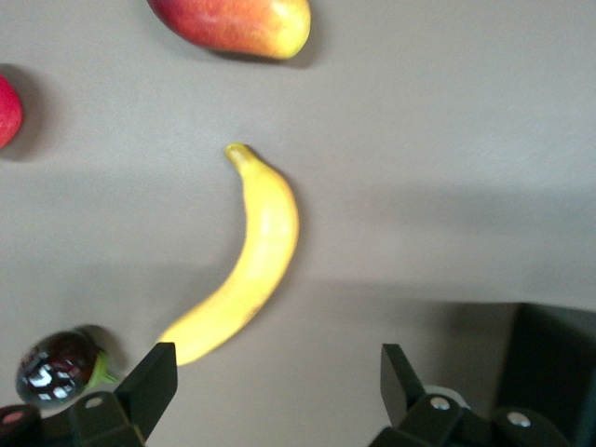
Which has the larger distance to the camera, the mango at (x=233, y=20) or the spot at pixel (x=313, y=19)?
the spot at pixel (x=313, y=19)
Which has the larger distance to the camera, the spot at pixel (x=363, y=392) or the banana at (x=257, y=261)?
the spot at pixel (x=363, y=392)
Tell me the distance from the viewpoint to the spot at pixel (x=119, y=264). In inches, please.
approximately 12.4 inches
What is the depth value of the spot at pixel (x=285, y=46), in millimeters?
approximately 244 millimeters
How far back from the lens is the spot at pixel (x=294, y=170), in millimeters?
approximately 290 millimeters
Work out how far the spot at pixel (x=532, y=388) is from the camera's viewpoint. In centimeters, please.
approximately 25.8 centimeters
